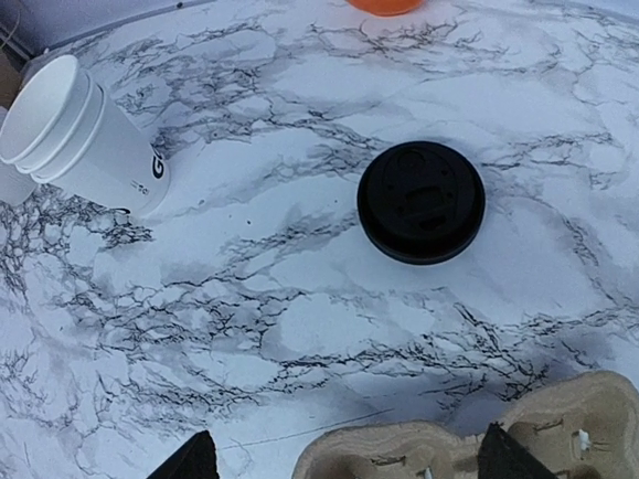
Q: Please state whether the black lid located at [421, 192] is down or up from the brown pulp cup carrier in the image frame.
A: Up
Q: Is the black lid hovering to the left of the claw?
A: No
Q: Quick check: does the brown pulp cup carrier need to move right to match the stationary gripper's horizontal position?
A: No
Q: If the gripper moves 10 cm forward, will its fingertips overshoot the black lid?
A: No
